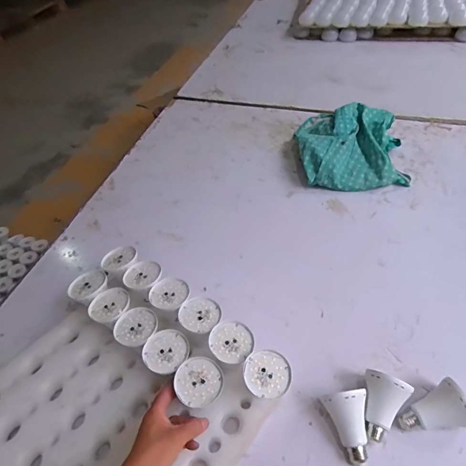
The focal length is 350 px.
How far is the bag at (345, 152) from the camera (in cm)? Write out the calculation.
Edges: (296, 141), (400, 141)
Actual size ≈ 26.6 cm
Apparent size = 400 - 296 = 104 px
Depth = focal length × actual size / apparent size = 350 × 26.6 / 104 = 89.5 cm
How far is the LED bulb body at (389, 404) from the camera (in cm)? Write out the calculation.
Edges: (380, 371), (380, 442)
Actual size ≈ 9.9 cm
Apparent size = 442 - 371 = 71 px
Depth = focal length × actual size / apparent size = 350 × 9.9 / 71 = 48.8 cm
